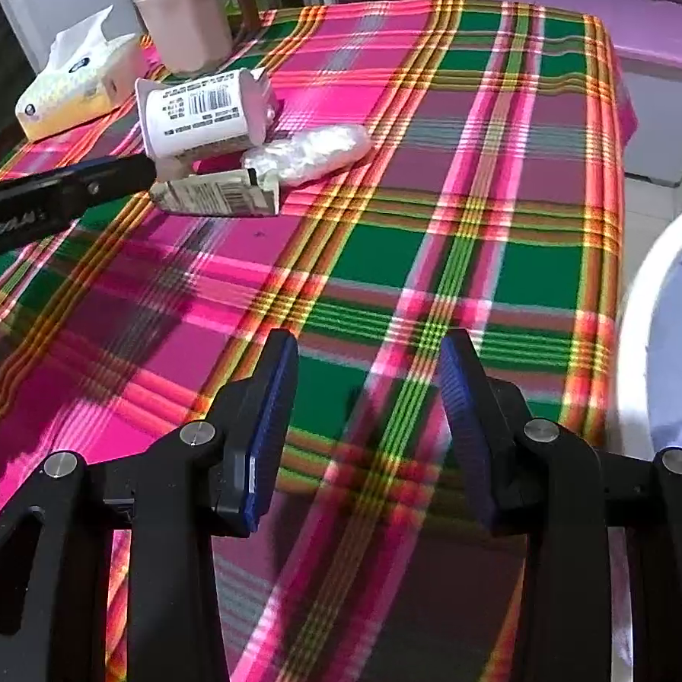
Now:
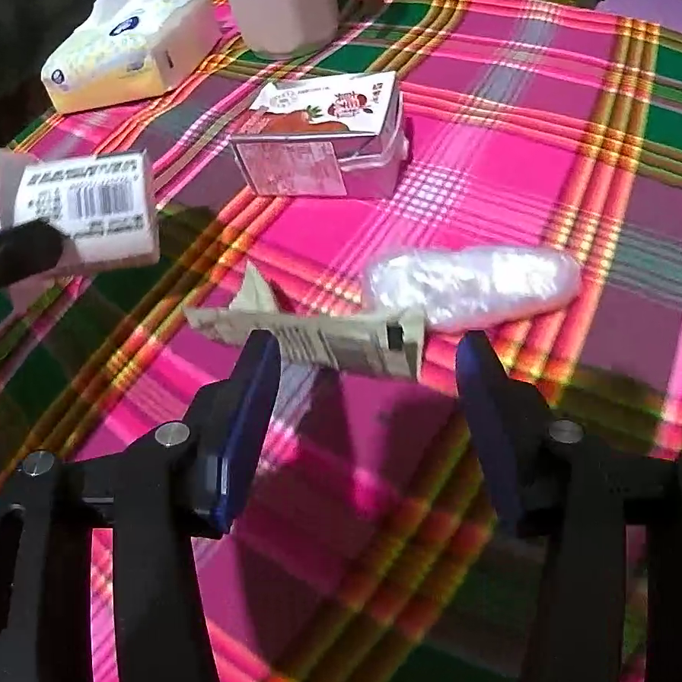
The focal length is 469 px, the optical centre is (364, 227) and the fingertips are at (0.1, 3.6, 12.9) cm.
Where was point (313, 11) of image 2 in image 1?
[214, 40]
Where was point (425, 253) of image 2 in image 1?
[273, 142]
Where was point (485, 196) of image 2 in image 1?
[322, 121]
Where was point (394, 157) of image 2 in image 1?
[261, 108]
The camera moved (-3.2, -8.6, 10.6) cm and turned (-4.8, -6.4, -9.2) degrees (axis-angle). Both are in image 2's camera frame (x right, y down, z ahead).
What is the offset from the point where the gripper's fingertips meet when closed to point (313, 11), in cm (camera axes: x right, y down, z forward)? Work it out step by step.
Same point in image 1: (214, 40)
Lens distortion: too large to triangulate
Depth by eye ≈ 29.8 cm
Right of the camera ≈ -3.5 cm
Down from the camera ≈ -14.9 cm
From the fingertips = (right, down, depth) - fingertips = (-3.5, -14.9, 29.8) - (0.1, 3.6, 12.9) = (-3.6, -18.5, 16.9) cm
Between the fingers? no
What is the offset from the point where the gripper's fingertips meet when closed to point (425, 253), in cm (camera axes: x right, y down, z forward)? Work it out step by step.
Same point in image 1: (273, 142)
Lens distortion: small
With the camera's turn undone = (273, 142) rotated by (4.8, 6.4, 9.2) degrees = (343, 93)
Shift in y = 93 - 253 = -160 px
Pixels from centre = 93 - 227 = -134 px
Depth = (focal length × move down - pixels from centre × move ahead) / shift = (469 × (-8.6) - (-134) × 10.6) / (-160) = (-4033.4 - (-1420.4)) / (-160) = -2613 / (-160) = 16.3 cm
Right of the camera = (x - centre x) × depth / focal length = (425 - 364) × 16.3 / 469 = 2.1 cm
Down from the camera = (y - centre y) × depth / focal length = (253 - 227) × 16.3 / 469 = 0.9 cm
From the fingertips = (right, down, depth) - fingertips = (2.1, 0.9, 16.3) - (0.1, 3.6, 12.9) = (2.0, -2.7, 3.4) cm
Between the fingers? no
